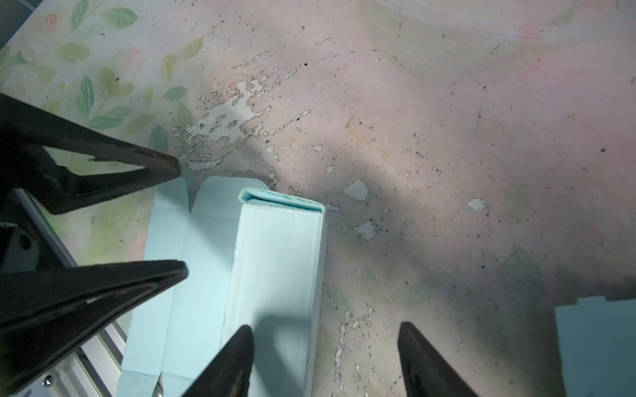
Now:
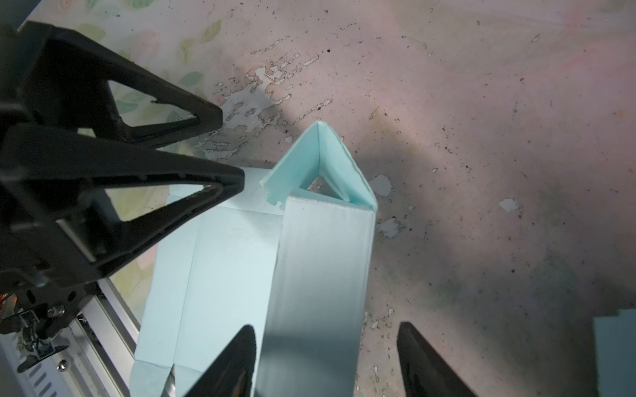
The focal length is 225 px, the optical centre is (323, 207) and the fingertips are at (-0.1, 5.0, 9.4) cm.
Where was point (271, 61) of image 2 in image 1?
[251, 75]
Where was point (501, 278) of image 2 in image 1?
[472, 274]
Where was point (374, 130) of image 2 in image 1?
[350, 138]
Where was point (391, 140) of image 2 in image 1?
[366, 147]
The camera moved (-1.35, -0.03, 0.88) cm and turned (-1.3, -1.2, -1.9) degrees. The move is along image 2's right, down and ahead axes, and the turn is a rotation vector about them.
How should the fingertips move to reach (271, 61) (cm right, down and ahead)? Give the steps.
Same point in image 1: (251, 75)
Lens distortion: small, but non-square pixels can throw off triangulation
Estimated depth ~ 22.9 cm
Right of the camera ~ -5.3 cm
Down from the camera ~ -14.0 cm
From the fingertips = (right, down, depth) - fingertips = (-5.3, -14.0, 22.9) - (-0.1, 5.0, 9.4) = (-5.2, -19.0, 13.5) cm
If I closed now, would that point be between the fingertips? no
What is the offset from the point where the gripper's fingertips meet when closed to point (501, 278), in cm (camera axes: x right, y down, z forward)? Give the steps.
Same point in image 1: (472, 274)
Lens distortion: small
With the camera's turn undone = (472, 274) rotated by (1.3, 1.2, 1.9) degrees = (476, 274)
Parallax in x = 476 - 501 = -25 px
Pixels from centre = 476 - 323 = 153 px
Depth = (focal length * move right - pixels from centre * move ahead) / parallax = (225 * (-1.35) - 153 * 0.88) / (-25) = (-303.75 - 134.64) / (-25) = -438.39 / (-25) = 17.5 cm
Right of the camera ~ 13.9 cm
Down from the camera ~ 5.2 cm
From the fingertips = (right, down, depth) - fingertips = (13.9, 5.2, 17.5) - (-0.1, 5.0, 9.4) = (14.0, 0.2, 8.1) cm
If I closed now, would that point be between the fingertips? no
